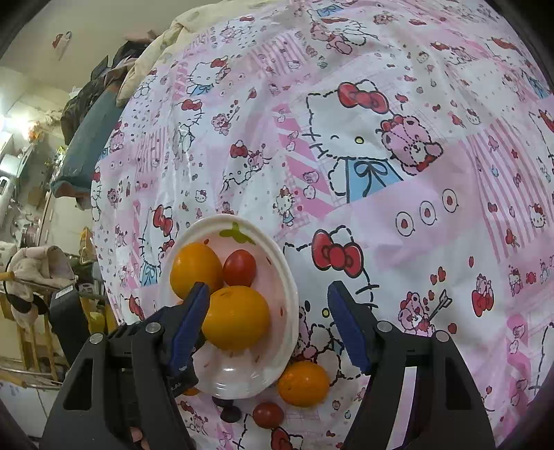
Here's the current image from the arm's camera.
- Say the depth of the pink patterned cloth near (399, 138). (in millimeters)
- 146 millimeters
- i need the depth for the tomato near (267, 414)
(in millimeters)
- 144 millimeters
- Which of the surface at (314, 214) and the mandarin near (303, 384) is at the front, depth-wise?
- the mandarin near (303, 384)
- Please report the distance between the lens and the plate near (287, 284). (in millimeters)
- 168 millimeters
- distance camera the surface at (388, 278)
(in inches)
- 5 inches
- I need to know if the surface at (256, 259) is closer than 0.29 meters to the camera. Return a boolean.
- true
